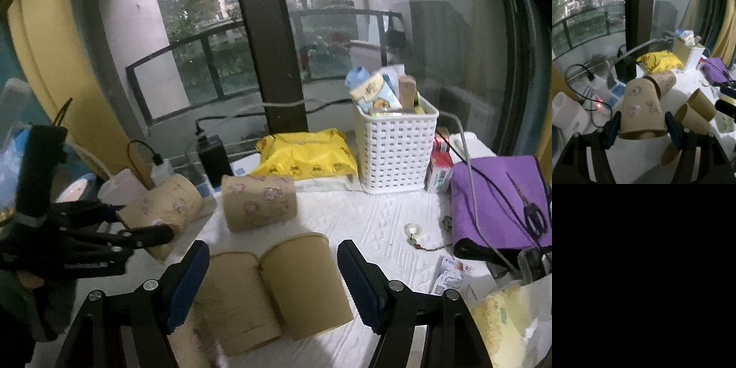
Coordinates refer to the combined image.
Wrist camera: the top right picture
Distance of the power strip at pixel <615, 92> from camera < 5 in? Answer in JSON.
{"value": false}
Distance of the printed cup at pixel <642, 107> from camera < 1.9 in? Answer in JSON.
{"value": false}
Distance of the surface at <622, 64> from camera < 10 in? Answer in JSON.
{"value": true}
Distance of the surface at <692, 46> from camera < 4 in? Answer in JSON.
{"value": false}
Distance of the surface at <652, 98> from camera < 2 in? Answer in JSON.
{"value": false}
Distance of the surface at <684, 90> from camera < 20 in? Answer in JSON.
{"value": true}
